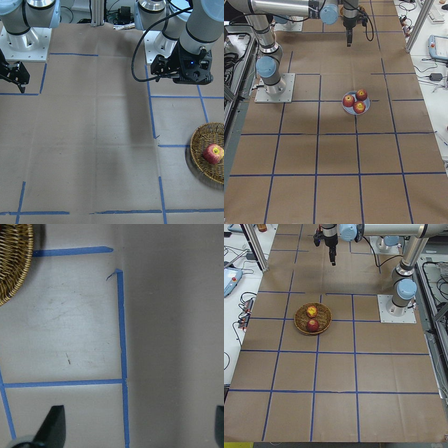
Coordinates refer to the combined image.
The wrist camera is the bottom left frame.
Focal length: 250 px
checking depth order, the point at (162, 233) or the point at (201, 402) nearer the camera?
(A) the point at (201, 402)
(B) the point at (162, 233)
(B)
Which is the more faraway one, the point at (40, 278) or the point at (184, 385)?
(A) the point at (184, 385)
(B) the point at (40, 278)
(A)
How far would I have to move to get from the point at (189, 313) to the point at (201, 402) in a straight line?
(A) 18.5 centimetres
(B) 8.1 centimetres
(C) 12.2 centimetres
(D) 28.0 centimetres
(A)
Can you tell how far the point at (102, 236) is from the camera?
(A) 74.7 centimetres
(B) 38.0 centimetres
(B)
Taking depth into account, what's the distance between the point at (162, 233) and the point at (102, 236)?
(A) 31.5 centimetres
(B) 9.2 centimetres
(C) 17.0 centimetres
(B)
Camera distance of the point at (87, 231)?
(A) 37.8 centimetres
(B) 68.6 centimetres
(A)
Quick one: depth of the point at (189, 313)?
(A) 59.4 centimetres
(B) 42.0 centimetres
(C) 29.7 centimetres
(B)
